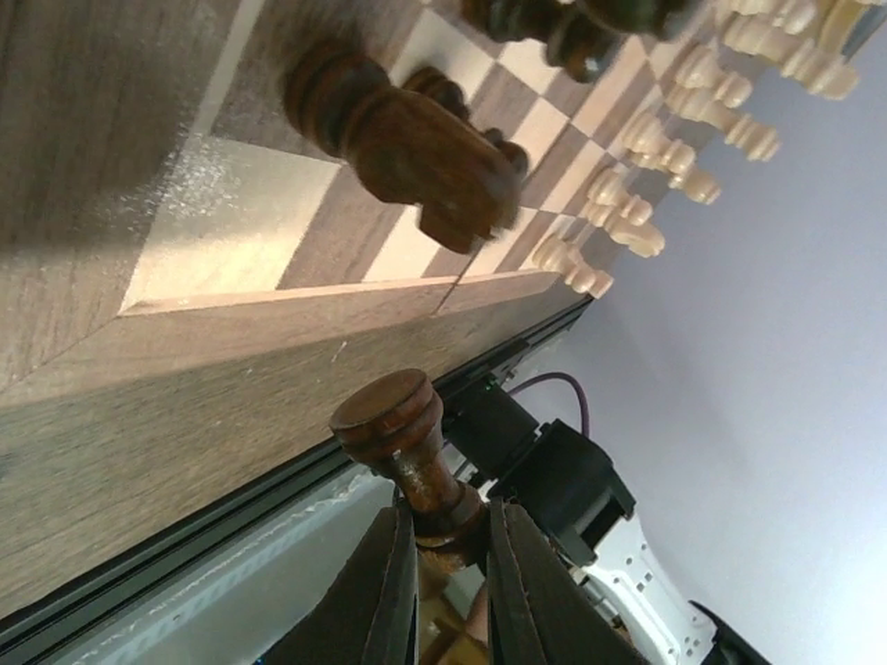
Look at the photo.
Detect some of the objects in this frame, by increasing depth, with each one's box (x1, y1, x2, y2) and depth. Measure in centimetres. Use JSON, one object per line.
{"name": "wooden chessboard", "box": [0, 0, 712, 406], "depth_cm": 9.3}
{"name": "light wooden chess piece", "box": [675, 44, 753, 108], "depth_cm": 21.4}
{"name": "light wooden chess piece", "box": [722, 15, 859, 100], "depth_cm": 21.8}
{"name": "light wooden chess piece", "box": [622, 112, 721, 205], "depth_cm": 22.1}
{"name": "light wooden chess piece", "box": [665, 86, 780, 161], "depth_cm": 22.8}
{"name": "light wooden chess piece", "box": [588, 169, 653, 226], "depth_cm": 23.5}
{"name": "light wooden chess piece", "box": [532, 236, 614, 299], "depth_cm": 24.7}
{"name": "light wooden chess piece", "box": [581, 201, 665, 258], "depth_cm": 25.2}

